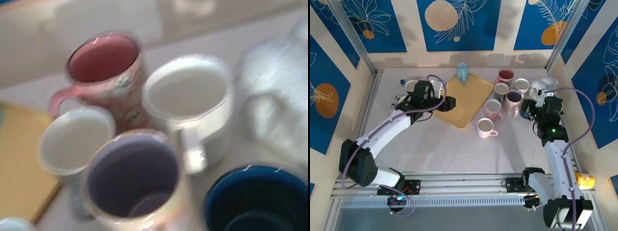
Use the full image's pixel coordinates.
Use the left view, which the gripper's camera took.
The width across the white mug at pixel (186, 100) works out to 0.072 meters.
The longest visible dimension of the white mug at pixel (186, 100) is 0.116 meters.
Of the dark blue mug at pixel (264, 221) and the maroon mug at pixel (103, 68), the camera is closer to the dark blue mug.
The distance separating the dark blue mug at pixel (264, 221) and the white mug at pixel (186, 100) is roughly 0.139 meters.
